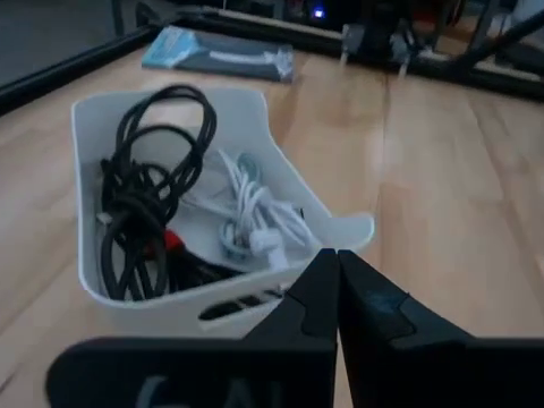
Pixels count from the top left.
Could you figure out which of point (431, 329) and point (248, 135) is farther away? point (248, 135)
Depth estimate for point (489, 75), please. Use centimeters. 65.2 cm
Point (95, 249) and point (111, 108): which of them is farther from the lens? point (111, 108)
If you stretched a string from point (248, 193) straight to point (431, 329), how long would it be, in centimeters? 20.5 cm
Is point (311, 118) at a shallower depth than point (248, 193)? no
